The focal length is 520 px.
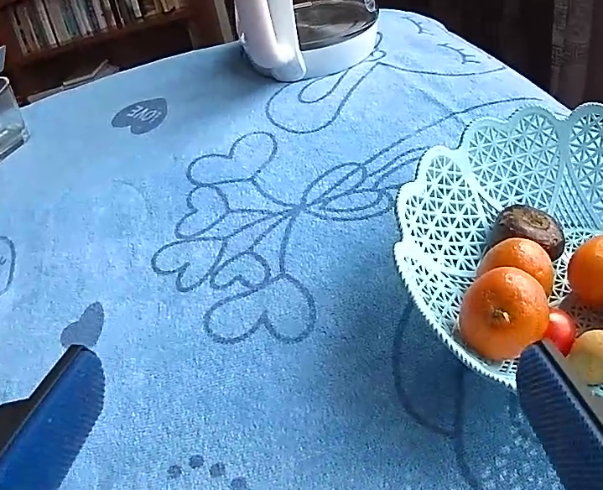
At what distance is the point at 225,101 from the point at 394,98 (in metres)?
0.169

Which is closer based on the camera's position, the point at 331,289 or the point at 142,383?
the point at 142,383

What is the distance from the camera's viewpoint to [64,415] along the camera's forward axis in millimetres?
93

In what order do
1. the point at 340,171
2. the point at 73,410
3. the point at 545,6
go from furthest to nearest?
the point at 545,6
the point at 340,171
the point at 73,410

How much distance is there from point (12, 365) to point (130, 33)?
5.595 feet

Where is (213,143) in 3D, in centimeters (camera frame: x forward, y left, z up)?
(42.2, 7.4, 8.5)

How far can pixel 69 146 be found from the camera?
19.07 inches

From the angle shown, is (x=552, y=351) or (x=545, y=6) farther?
(x=545, y=6)

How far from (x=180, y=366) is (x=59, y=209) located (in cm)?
21.2

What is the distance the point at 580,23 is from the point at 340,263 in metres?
1.018

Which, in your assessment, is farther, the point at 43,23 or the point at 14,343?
the point at 43,23

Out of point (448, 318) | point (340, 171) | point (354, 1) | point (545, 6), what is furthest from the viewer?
point (545, 6)

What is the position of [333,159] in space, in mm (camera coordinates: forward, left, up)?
(379, -24, 63)

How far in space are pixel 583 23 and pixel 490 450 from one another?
3.597ft

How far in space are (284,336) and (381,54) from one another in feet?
1.184

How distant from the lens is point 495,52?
116.9 centimetres

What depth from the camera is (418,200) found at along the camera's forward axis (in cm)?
26.4

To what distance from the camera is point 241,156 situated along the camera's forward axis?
1.318 feet

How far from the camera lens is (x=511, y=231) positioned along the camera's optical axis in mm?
258

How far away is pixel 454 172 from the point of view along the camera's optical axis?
11.18 inches

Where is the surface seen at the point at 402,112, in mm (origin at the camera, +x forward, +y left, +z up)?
(411, -83, 109)

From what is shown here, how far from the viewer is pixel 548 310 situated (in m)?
0.203

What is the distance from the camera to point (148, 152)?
438mm
